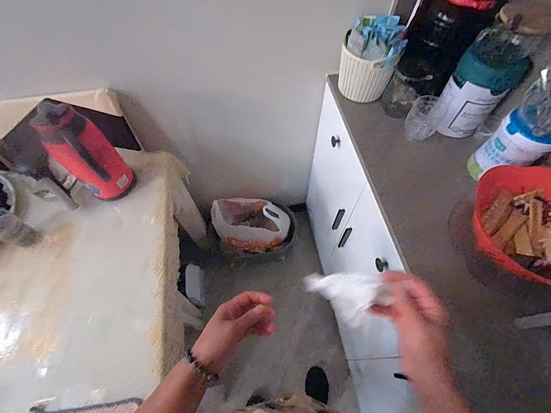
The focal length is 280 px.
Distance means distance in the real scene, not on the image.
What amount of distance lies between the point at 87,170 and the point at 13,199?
0.290 m

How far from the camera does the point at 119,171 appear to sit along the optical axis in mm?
808

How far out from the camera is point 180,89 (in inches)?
40.16

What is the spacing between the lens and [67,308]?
2.296 ft

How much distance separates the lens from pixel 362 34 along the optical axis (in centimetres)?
71.3

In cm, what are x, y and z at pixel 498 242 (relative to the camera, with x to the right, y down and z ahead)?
(42.5, 6.9, 52.6)

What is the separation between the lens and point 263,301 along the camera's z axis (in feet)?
1.499

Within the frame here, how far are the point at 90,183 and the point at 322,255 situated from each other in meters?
0.987

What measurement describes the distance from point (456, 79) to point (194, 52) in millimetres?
829

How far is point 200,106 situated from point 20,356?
0.947 meters

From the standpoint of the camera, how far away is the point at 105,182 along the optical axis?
81.0 cm

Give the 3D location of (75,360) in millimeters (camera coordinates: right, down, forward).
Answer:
(-466, 359, 642)

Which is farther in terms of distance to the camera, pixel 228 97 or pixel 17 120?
pixel 228 97

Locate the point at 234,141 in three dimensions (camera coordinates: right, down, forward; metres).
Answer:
(-0.198, -0.317, 1.339)

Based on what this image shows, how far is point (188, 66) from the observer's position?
0.987 m

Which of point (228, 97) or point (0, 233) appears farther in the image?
point (228, 97)

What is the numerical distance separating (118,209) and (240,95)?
2.283ft

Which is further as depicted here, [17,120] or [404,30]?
[17,120]

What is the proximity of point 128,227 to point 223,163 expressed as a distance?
62.4cm

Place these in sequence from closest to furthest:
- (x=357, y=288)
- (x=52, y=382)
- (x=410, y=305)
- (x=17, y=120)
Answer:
(x=410, y=305)
(x=357, y=288)
(x=52, y=382)
(x=17, y=120)

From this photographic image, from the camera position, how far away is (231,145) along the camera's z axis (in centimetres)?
133.7

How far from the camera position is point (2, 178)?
920 mm

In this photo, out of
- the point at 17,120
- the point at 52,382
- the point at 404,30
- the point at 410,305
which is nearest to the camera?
the point at 410,305
